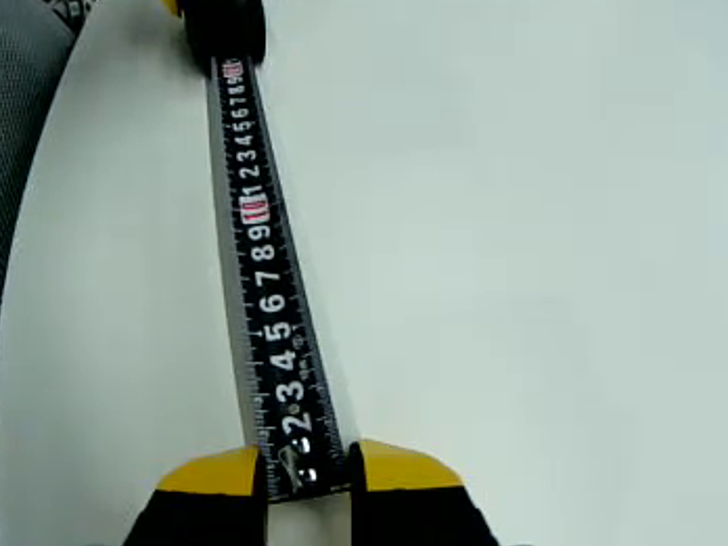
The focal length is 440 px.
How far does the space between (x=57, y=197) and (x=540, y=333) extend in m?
0.221

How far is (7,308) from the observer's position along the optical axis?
0.468 feet

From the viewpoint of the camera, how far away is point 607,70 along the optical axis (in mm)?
253

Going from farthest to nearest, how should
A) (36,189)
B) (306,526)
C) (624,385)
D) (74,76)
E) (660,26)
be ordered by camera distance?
(660,26)
(74,76)
(36,189)
(624,385)
(306,526)

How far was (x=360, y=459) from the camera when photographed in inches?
4.01

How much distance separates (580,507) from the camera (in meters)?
0.122

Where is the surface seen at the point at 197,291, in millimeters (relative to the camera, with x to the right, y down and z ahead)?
(-61, 8, 155)

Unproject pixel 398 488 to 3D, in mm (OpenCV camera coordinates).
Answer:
(8, 47, 88)

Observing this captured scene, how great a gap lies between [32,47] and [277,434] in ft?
1.056

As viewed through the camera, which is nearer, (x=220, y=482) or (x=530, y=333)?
(x=220, y=482)

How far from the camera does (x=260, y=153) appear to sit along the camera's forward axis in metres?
0.180

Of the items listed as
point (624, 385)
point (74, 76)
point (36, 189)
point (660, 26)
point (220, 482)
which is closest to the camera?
point (220, 482)

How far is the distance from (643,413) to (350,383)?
11.3cm

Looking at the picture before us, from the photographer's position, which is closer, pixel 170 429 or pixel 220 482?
pixel 220 482

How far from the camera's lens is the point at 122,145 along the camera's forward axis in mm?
192

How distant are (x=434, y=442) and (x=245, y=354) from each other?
0.066 meters

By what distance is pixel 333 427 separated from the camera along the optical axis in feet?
0.393

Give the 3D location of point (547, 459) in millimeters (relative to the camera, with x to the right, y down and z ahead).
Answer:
(62, 63, 131)

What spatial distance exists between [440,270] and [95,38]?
300 mm

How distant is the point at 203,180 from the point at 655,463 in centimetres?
21.9

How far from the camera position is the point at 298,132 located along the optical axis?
199mm

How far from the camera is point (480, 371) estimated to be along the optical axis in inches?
5.73
